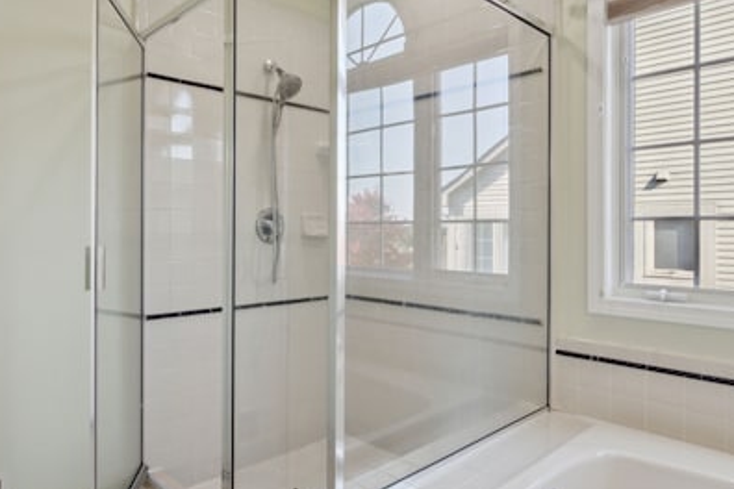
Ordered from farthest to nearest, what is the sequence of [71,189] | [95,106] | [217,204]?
[217,204] → [71,189] → [95,106]

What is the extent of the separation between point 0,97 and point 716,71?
8.20 ft

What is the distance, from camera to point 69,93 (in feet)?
6.18

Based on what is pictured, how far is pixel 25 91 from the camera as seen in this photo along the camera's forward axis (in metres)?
1.76

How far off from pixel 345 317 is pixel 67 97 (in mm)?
1477

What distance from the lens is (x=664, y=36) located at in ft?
6.43

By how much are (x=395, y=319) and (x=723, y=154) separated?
47.5 inches

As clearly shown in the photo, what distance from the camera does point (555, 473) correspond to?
1577 millimetres

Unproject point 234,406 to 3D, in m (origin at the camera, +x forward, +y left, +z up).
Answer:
(1.62, 0.44, -0.54)

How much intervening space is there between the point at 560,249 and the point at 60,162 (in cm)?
202

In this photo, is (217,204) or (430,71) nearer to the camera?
(430,71)

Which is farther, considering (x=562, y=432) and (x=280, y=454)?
(x=562, y=432)

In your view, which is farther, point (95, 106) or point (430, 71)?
point (430, 71)

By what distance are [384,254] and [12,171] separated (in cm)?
141

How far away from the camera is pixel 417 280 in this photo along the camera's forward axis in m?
1.86

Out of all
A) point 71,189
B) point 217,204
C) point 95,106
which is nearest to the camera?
point 95,106

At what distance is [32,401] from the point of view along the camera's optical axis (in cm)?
180

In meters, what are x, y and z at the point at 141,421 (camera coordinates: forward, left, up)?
(2.12, 1.00, -0.78)

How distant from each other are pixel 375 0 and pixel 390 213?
2.11 ft

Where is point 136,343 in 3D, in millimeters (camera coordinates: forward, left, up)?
(2073, 1004, -429)

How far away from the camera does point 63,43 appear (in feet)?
6.08

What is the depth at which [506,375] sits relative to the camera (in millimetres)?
2052

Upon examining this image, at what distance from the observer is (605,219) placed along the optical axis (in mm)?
2038
